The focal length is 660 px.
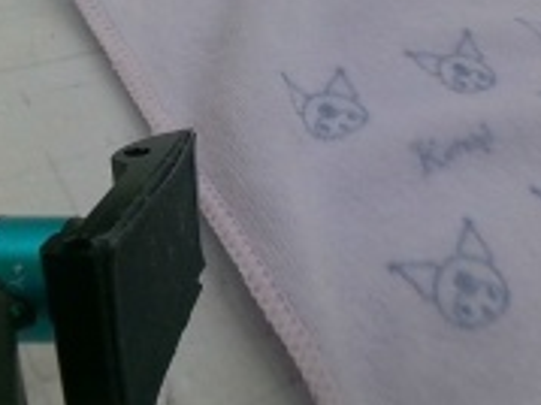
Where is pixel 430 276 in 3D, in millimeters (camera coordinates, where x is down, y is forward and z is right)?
(18, 159, 39)

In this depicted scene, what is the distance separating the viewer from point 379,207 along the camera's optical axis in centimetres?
16.9

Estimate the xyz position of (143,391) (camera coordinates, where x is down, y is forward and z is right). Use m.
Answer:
(0.021, 0.079, -0.014)

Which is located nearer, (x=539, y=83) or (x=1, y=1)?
(x=1, y=1)

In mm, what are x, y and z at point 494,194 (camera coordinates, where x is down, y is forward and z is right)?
(-2, 179, 63)

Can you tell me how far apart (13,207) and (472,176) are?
0.387 ft

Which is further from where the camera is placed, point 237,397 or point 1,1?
point 1,1

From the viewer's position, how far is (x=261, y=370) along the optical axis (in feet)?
0.455

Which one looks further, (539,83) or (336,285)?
(539,83)

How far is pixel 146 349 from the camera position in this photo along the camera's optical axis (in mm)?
80

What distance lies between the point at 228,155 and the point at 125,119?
0.092 ft

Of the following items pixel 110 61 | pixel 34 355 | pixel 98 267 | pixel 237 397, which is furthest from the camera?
pixel 110 61

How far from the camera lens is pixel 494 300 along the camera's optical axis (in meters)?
0.158

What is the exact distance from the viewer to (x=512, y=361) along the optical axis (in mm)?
149

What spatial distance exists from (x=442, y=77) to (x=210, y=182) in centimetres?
8.9

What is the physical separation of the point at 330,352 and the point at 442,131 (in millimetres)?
80

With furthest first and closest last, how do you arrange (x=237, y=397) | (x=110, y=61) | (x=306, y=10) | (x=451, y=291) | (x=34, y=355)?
(x=306, y=10), (x=110, y=61), (x=451, y=291), (x=237, y=397), (x=34, y=355)

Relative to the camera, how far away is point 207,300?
146 millimetres

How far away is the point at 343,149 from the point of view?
17.9 cm

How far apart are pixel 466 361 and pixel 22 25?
145 mm

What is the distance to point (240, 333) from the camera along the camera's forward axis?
0.142 metres

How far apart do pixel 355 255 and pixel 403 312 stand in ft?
0.058

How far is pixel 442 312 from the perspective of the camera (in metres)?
0.154
